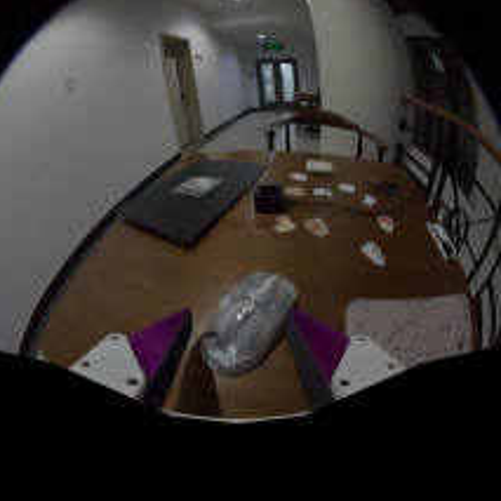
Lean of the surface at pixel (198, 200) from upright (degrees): 87
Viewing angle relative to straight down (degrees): 45
